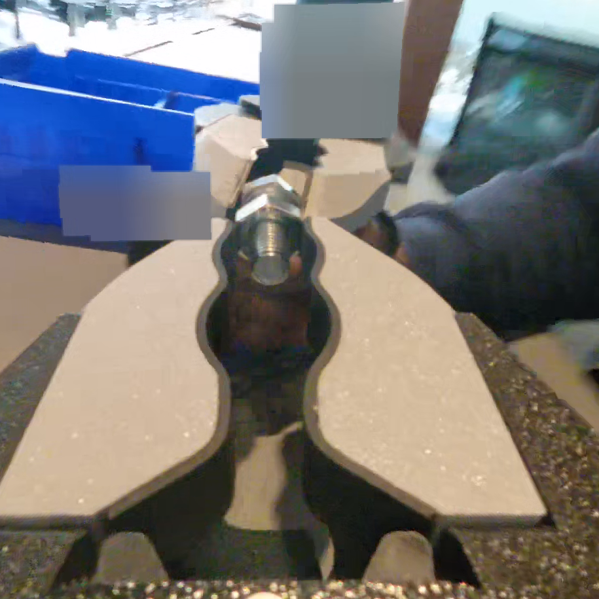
Q: Quick one: depth of the nut at [268, 198]? Report lengths in m. Just the number.
A: 0.135
Q: Quick one: depth of the point at [275, 258]? Report lengths in m. Just the number.
A: 0.129
Q: Quick one: depth of the point at [161, 57]? Report lengths in m. Just the number.
A: 1.251
Q: Quick one: depth of the point at [537, 509]? Report lengths in m. Just the number.
A: 0.066
